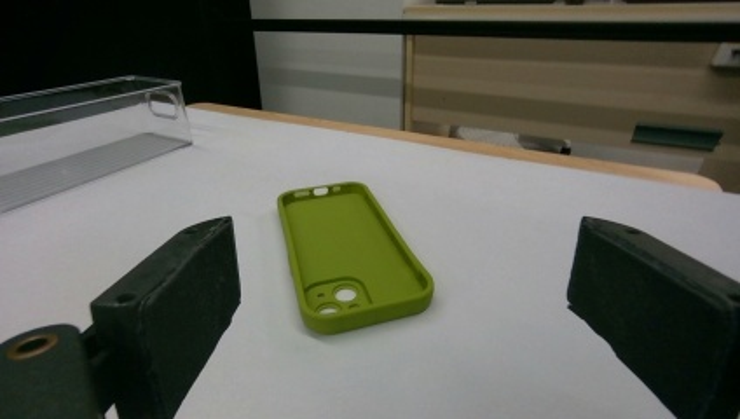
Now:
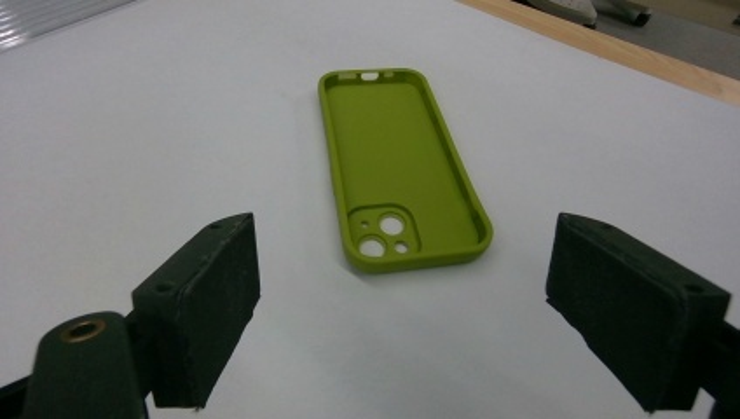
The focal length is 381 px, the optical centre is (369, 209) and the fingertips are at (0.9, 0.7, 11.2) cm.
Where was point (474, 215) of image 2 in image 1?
[417, 275]
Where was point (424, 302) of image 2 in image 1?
[381, 350]
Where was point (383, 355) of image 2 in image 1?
[344, 401]
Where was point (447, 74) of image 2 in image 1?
[388, 185]
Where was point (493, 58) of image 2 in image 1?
[423, 169]
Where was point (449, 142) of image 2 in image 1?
[391, 228]
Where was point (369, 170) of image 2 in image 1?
[323, 255]
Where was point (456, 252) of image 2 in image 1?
[403, 300]
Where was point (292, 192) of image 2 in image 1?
[254, 281]
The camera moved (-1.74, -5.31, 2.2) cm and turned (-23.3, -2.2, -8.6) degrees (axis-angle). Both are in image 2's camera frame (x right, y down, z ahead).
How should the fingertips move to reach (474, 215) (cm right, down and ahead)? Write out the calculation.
Same point in image 1: (417, 275)
Lens distortion: small
With the camera's turn undone = (417, 275) rotated by (23.3, 2.2, 8.6) degrees = (434, 126)
Disparity in y = 126 − 215 = -89 px
Pixels from centre = 126 − 209 = -83 px
Depth = (focal length × move down − pixels from centre × move ahead) ÷ disparity = (381 × (-5.31) − (-83) × 2.2) ÷ (-89) = (-2023.11 − (-182.6)) ÷ (-89) = -1840.51 ÷ (-89) = 20.7 cm
Right of the camera = (x − centre x) × depth ÷ focal length = (474 − 369) × 20.7 ÷ 381 = 5.7 cm
Down from the camera = (y − centre y) × depth ÷ focal length = (215 − 209) × 20.7 ÷ 381 = 0.3 cm
Offset = (right, down, depth) − fingertips = (5.7, 0.3, 20.7) − (0.9, 0.7, 11.2) = (4.8, -0.4, 9.5) cm
Between the fingers? no
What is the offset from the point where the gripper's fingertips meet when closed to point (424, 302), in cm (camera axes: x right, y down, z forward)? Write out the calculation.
Same point in image 1: (381, 350)
Lens distortion: small
With the camera's turn undone = (381, 350) rotated by (23.3, 2.2, 8.6) degrees = (386, 191)
Disparity in y = 191 − 302 = -111 px
Pixels from centre = 191 − 209 = -18 px
Depth = (focal length × move down − pixels from centre × move ahead) ÷ disparity = (381 × (-5.31) − (-18) × 2.2) ÷ (-111) = (-2023.11 − (-39.6)) ÷ (-111) = -1983.51 ÷ (-111) = 17.9 cm
Right of the camera = (x − centre x) × depth ÷ focal length = (424 − 369) × 17.9 ÷ 381 = 2.6 cm
Down from the camera = (y − centre y) × depth ÷ focal length = (302 − 209) × 17.9 ÷ 381 = 4.4 cm
Offset = (right, down, depth) − fingertips = (2.6, 4.4, 17.9) − (0.9, 0.7, 11.2) = (1.7, 3.7, 6.7) cm
Between the fingers? no
